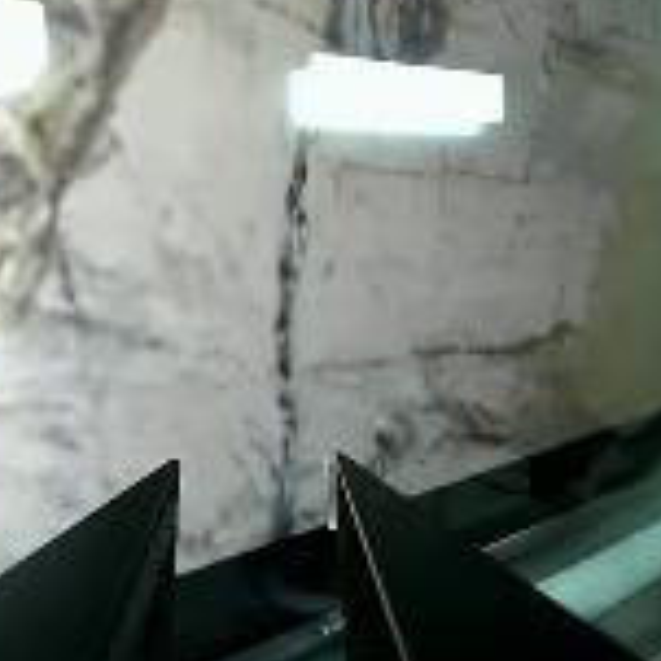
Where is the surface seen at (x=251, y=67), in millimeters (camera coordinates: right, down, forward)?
(-31, -103, 410)

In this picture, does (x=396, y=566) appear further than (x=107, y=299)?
No

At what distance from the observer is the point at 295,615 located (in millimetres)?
463

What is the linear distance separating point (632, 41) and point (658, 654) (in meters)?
0.400

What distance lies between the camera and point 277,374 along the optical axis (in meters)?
0.440

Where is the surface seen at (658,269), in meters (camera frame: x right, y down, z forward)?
(0.211, -0.039, 0.694)

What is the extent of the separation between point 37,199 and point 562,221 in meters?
0.343

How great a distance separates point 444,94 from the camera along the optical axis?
19.77 inches

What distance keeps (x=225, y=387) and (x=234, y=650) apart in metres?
0.111

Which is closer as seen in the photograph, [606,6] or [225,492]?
[225,492]

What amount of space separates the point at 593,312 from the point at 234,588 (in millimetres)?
308

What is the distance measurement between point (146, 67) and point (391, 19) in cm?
14.1

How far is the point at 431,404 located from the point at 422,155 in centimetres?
12.2

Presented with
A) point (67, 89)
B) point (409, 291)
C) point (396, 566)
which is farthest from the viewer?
point (409, 291)

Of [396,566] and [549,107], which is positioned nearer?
[396,566]

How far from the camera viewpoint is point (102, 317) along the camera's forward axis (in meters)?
0.369

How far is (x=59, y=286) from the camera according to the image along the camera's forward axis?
35.3 cm

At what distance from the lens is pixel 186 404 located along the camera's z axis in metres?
0.402

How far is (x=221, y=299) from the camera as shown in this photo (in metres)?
0.411

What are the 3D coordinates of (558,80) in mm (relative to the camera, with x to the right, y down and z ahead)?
(123, -135, 580)

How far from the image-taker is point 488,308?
0.554 meters

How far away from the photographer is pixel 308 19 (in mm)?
430

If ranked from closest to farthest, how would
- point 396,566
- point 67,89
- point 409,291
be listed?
point 396,566 < point 67,89 < point 409,291
